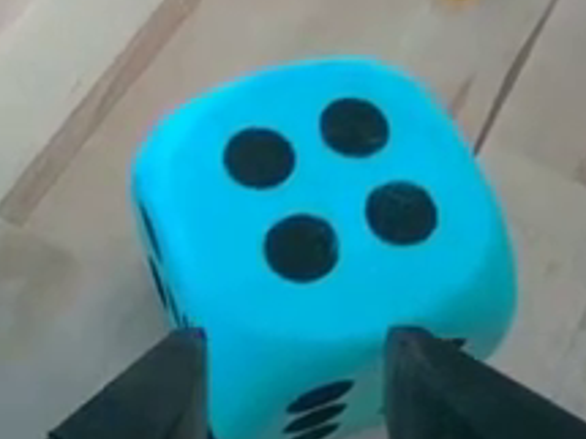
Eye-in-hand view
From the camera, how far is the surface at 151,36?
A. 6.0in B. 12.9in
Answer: B
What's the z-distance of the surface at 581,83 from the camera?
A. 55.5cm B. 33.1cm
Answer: B
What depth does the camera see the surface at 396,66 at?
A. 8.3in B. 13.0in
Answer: B
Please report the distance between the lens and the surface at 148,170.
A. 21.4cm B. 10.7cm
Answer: A
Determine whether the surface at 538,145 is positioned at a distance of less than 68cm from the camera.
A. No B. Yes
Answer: B
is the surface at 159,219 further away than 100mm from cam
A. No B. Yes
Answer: B
